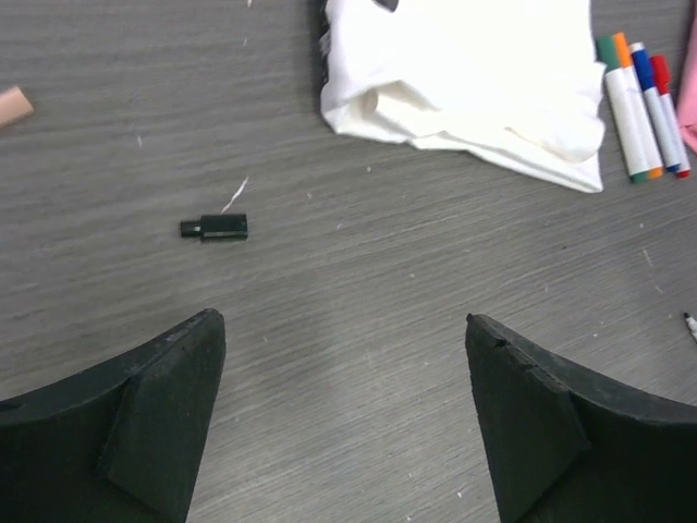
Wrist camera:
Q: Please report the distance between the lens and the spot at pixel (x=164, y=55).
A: 25.9 centimeters.
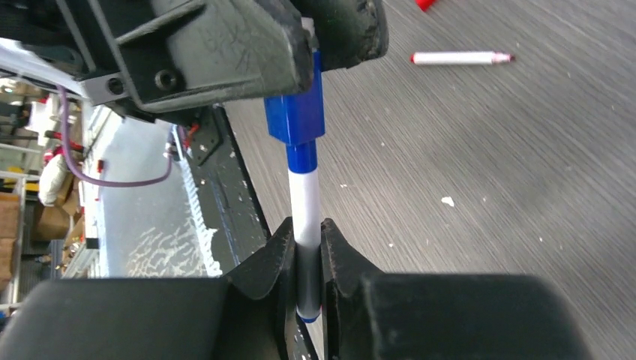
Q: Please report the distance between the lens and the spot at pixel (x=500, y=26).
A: 25.6 centimeters.
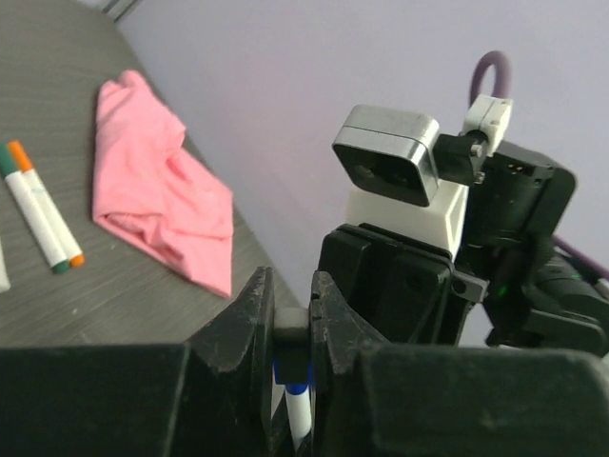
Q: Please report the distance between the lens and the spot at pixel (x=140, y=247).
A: 41.9 centimeters.
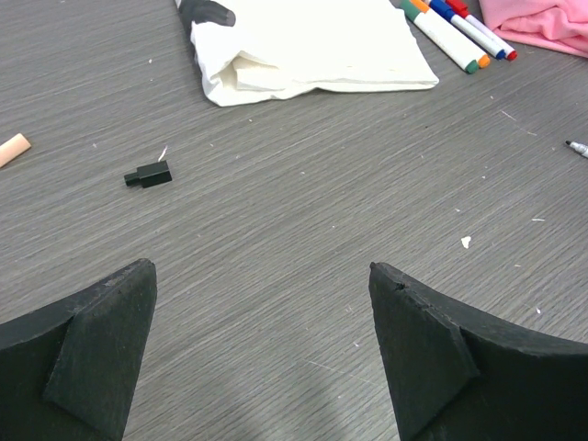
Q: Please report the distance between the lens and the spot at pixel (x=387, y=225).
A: 29.6 centimeters.
